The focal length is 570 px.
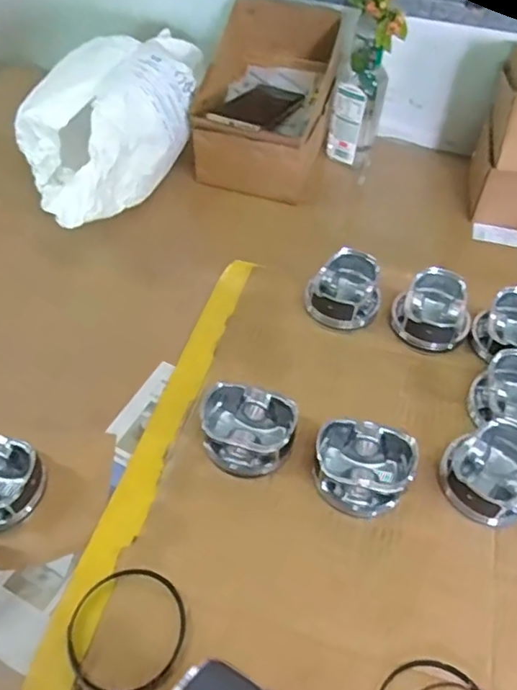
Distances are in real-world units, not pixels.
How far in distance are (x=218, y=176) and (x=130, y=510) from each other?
1.564 ft

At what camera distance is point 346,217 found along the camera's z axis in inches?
37.02

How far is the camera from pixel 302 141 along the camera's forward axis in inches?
28.02

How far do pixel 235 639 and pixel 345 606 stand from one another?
91 millimetres

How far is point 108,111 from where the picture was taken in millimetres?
647

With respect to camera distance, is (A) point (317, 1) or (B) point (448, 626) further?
(A) point (317, 1)

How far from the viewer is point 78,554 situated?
49.0 cm

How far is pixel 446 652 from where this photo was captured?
434mm

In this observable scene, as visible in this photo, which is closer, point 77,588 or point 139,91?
point 77,588

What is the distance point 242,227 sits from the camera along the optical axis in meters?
0.947

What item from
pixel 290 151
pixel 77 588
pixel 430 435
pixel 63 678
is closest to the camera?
pixel 63 678

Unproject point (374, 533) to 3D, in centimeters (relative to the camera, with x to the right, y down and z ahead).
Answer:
(10.0, 16.2, 49.5)

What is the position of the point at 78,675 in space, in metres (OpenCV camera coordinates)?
(-0.132, 0.242, 0.425)

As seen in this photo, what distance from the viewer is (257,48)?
2.687ft

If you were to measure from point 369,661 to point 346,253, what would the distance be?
15.69 inches

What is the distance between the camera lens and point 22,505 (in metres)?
0.483

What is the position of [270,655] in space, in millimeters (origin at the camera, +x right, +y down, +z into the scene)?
(9, 236, 439)

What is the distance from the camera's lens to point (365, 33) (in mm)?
714

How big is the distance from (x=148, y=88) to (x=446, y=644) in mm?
644

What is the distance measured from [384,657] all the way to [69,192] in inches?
20.38

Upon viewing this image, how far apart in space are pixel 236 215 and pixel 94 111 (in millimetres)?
326

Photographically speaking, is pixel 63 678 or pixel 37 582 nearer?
pixel 63 678

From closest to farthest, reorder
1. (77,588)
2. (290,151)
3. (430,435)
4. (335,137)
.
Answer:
(77,588)
(430,435)
(290,151)
(335,137)
